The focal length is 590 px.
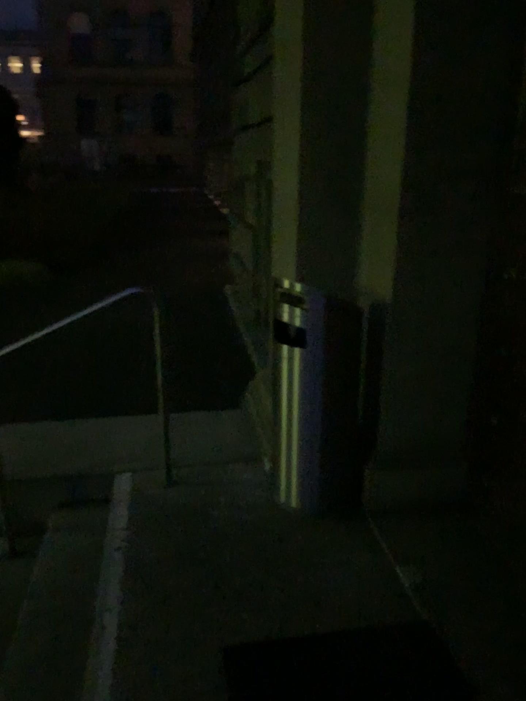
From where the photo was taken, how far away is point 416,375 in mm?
2502

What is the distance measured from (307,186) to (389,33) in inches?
27.3

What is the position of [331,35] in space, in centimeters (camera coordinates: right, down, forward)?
(29, -130, 248)

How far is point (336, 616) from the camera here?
201 centimetres

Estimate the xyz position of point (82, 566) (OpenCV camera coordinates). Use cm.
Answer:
(-76, 95, 248)

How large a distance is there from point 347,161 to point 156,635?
205cm

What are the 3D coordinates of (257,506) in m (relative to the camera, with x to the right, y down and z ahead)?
(-0.02, 0.73, 2.63)

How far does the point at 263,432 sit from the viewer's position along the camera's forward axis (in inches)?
124

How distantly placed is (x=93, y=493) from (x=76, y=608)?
73 cm

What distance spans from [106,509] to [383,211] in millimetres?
1869

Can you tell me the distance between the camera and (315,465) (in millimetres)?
2504

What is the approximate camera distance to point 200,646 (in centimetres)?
189

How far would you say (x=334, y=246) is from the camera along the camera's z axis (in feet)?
9.01

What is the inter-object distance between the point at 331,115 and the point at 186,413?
1.90 m

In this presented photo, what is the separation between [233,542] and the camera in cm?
240

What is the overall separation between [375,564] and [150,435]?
1505 millimetres

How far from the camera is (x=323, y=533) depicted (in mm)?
2449

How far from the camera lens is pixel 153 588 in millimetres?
2139
